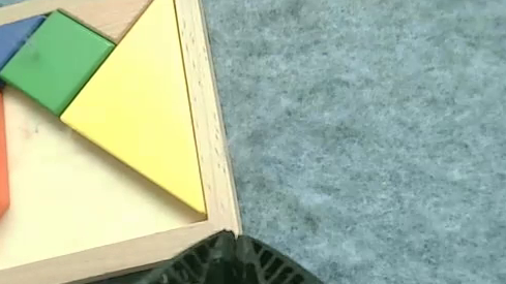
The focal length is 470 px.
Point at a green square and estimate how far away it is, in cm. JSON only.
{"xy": [62, 55], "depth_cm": 18.0}
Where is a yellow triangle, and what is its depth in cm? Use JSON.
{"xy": [131, 109], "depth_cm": 16.8}
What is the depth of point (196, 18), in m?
0.179
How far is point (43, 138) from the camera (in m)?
0.178
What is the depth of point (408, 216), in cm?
15.1
